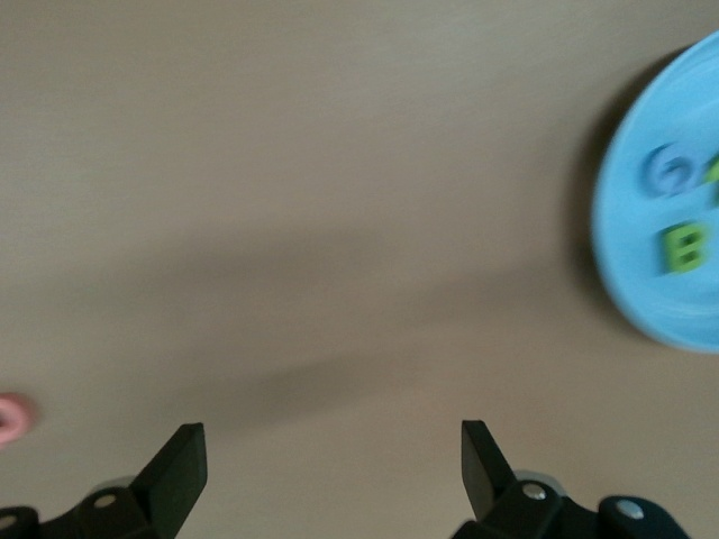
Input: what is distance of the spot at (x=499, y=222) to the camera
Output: 27.3 centimetres from the camera.
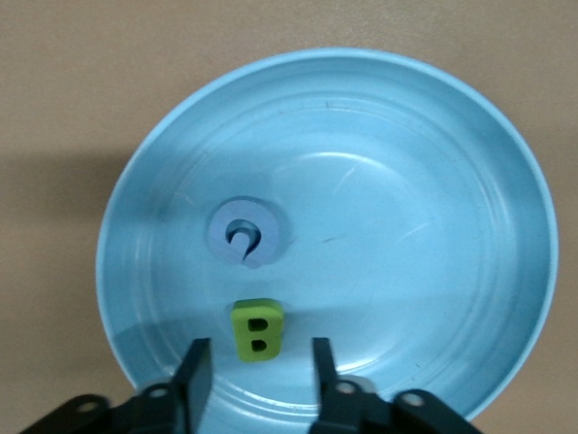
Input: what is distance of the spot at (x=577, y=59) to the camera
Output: 16.5 centimetres from the camera.
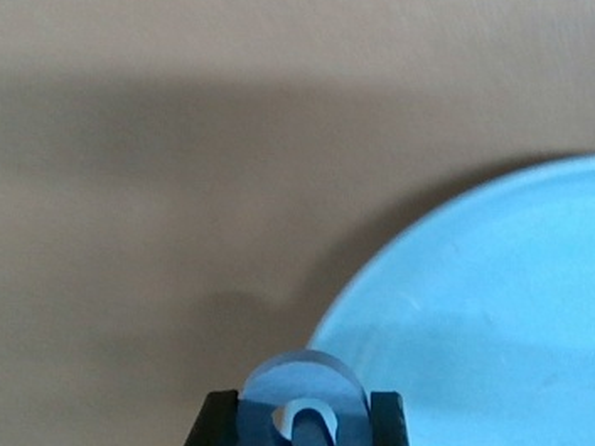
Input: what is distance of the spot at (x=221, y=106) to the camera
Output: 19.8 centimetres from the camera.
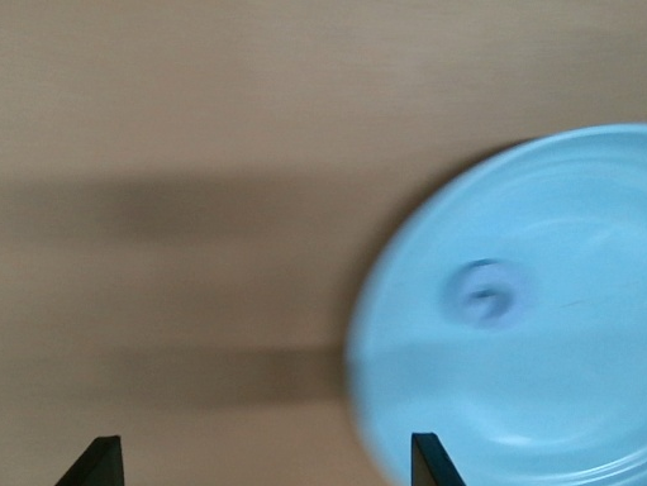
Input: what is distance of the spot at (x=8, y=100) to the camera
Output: 20.4 centimetres from the camera.
